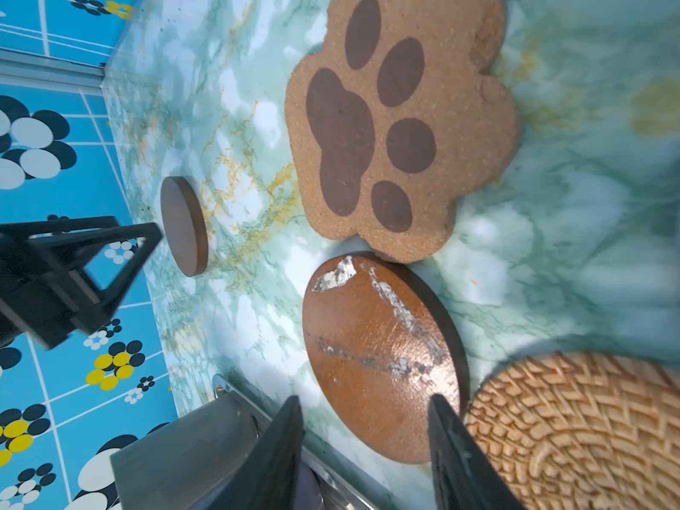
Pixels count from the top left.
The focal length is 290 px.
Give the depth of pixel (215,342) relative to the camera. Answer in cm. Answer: Around 37.3 cm.
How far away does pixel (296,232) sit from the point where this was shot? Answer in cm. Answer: Around 19.7 cm.
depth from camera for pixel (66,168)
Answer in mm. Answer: Around 573 mm.
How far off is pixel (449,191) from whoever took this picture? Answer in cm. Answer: Around 10.6 cm.
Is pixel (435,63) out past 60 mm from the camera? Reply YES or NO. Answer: YES.
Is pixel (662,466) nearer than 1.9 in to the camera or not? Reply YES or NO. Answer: NO.
